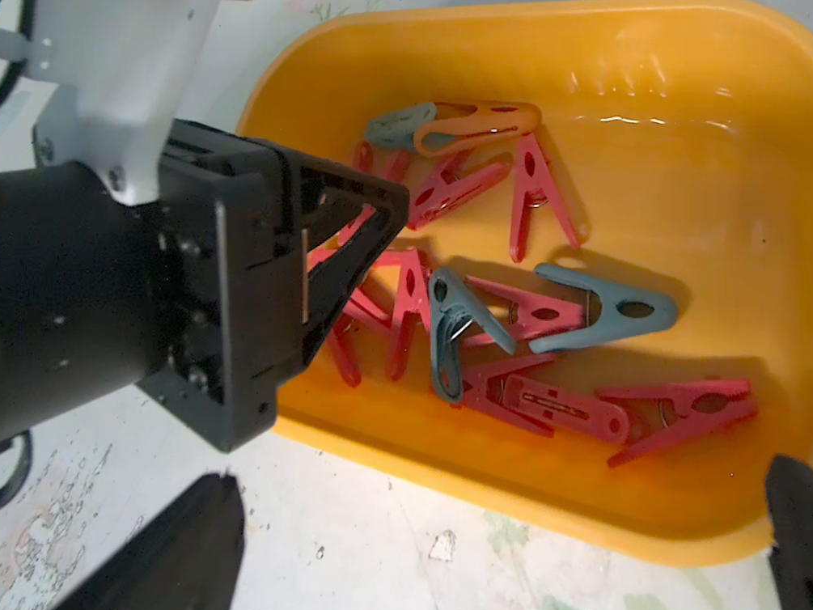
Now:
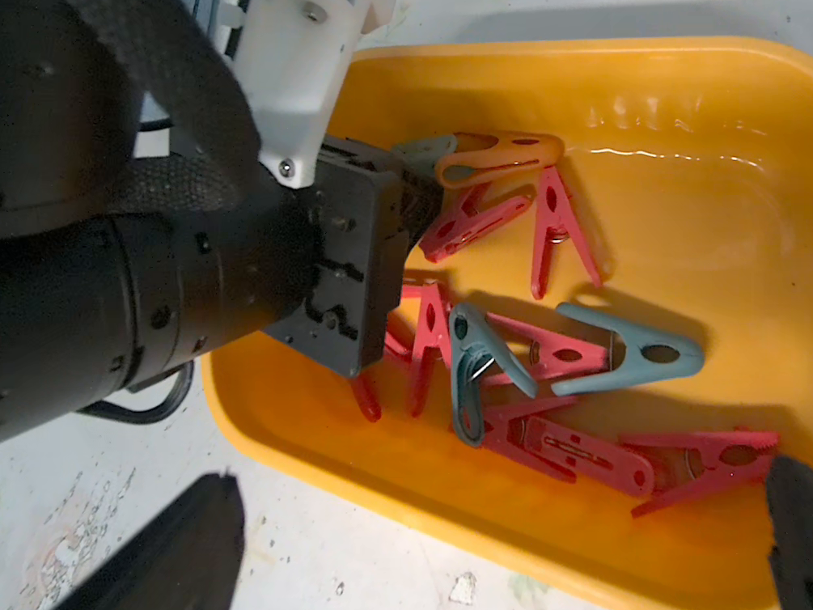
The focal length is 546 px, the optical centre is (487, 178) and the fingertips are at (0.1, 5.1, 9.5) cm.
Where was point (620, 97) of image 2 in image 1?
[596, 62]
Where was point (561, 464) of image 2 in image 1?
[538, 419]
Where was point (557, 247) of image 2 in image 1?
[535, 211]
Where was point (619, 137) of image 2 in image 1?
[595, 103]
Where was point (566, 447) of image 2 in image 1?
[544, 402]
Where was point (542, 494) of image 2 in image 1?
[521, 448]
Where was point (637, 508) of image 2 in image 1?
[612, 458]
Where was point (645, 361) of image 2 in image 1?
[621, 316]
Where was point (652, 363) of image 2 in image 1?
[627, 318]
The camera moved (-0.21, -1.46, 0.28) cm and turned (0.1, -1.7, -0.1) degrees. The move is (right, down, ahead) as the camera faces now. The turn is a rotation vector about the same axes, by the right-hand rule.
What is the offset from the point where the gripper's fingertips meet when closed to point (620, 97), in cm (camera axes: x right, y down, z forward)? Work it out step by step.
Match in image 1: (596, 62)
Lens distortion: small, but non-square pixels can throw off triangulation
Depth ≈ 22.7 cm
Right of the camera ≈ 5.6 cm
Down from the camera ≈ -3.2 cm
From the fingertips = (right, down, depth) − fingertips = (5.6, -3.2, 22.7) − (0.1, 5.1, 9.5) = (5.5, -8.3, 13.2) cm
Is that point where the fingertips would close? no
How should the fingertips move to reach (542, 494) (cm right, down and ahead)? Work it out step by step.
Match in image 1: (521, 448)
Lens distortion: small
Without the rotation = (521, 448) rotated by (-0.1, 1.7, 0.1) degrees = (537, 450)
Shift in y = 450 − 494 = -44 px
Pixels from centre = 450 − 178 = 272 px
Depth = (focal length × move down − pixels from centre × move ahead) / shift = (546 × (-1.46) − 272 × 0.28) / (-44) = (-797.16 − 76.16) / (-44) = -873.32 / (-44) = 19.8 cm
Right of the camera ≈ 2.0 cm
Down from the camera ≈ 10.7 cm
From the fingertips = (right, down, depth) − fingertips = (2.0, 10.7, 19.8) − (0.1, 5.1, 9.5) = (1.9, 5.6, 10.3) cm
Is that point where the fingertips would close? no
